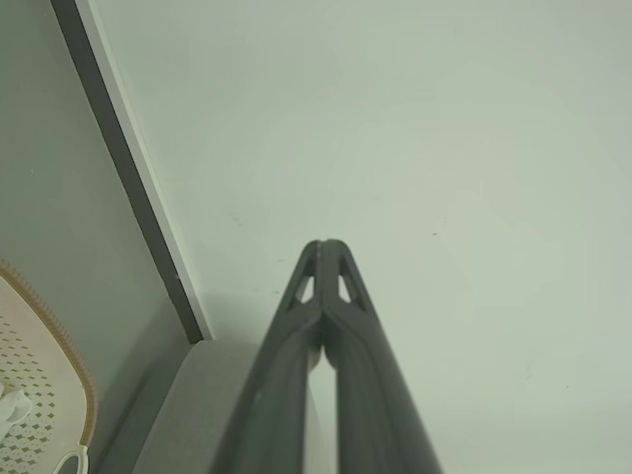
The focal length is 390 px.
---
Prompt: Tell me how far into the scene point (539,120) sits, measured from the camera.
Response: Approx. 59.3 centimetres.

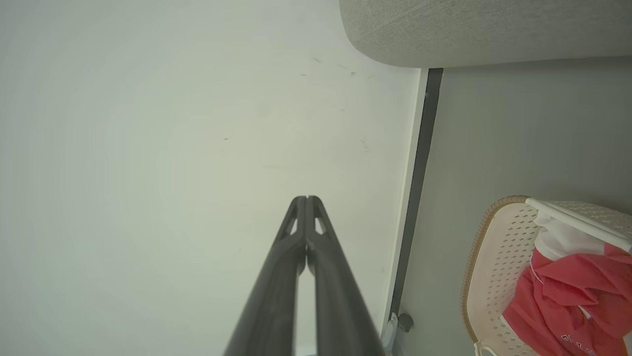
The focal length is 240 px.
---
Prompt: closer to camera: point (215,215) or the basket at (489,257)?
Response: The basket at (489,257).

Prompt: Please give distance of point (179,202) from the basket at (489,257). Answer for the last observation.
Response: Approx. 73.7 centimetres.

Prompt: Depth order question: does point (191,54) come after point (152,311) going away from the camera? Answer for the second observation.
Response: No.

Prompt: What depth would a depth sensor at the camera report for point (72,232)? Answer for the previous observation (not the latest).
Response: Approx. 61.9 centimetres.

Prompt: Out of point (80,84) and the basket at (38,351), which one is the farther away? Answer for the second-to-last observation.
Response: Point (80,84).

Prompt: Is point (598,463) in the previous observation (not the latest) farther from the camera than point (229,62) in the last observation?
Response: Yes.

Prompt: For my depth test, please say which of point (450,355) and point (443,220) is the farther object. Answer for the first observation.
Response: Point (450,355).

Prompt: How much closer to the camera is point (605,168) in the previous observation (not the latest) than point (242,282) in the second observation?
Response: 20.0 centimetres.

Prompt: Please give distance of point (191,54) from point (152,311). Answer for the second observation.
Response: Approx. 81.3 centimetres.

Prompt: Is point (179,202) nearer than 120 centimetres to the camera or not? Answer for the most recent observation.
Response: Yes.

